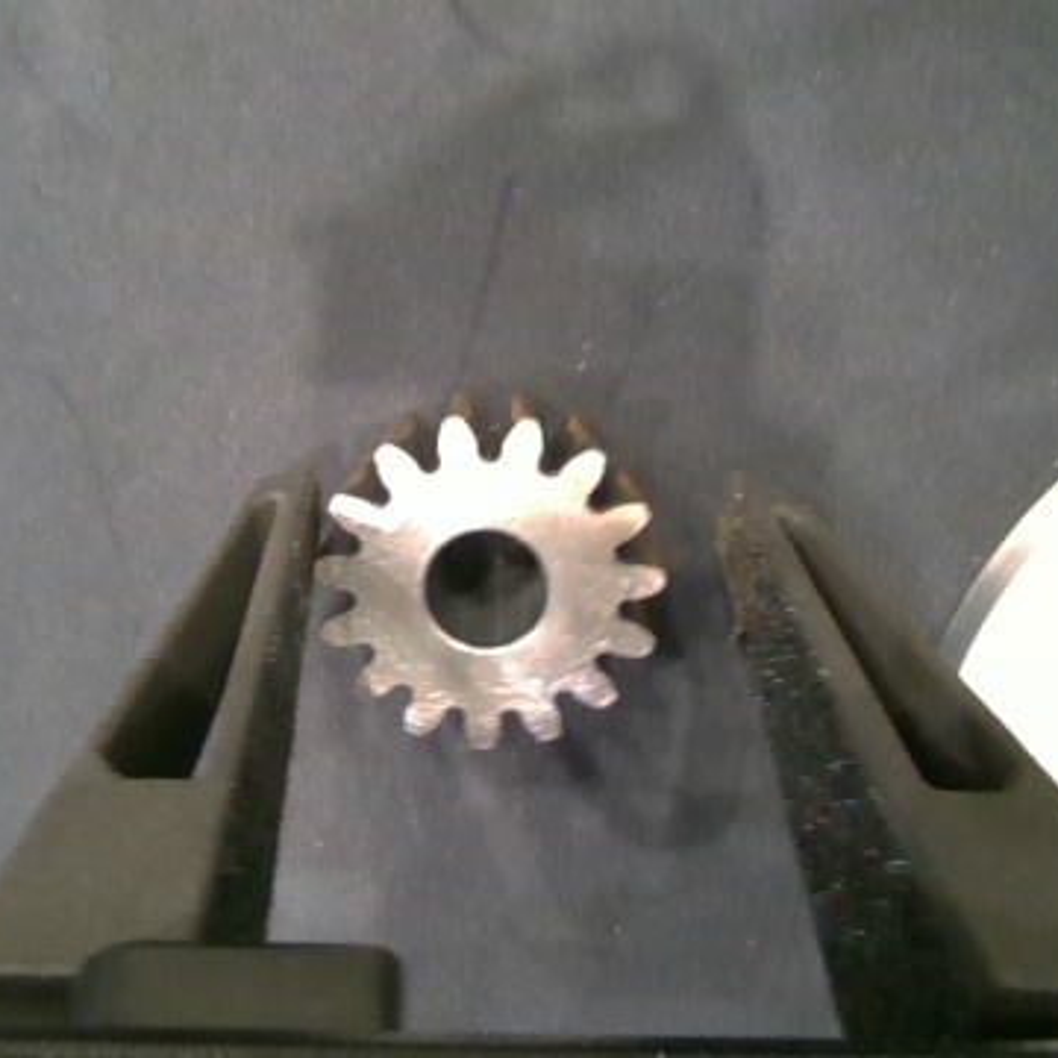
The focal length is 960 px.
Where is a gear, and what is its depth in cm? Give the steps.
Position in the image: (483, 501)
Endpoints: (374, 462), (613, 701)
Span in pixels = sqrt((613 - 374)**2 + (701 - 462)**2) = 338 px
Physical span ~ 4.6 cm
Distance from the camera = focal length * physical span / span in pixels = 960 * 4.6 / 338 = 13.1 cm
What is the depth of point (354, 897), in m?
0.156
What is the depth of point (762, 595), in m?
0.107
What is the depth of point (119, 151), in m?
0.126
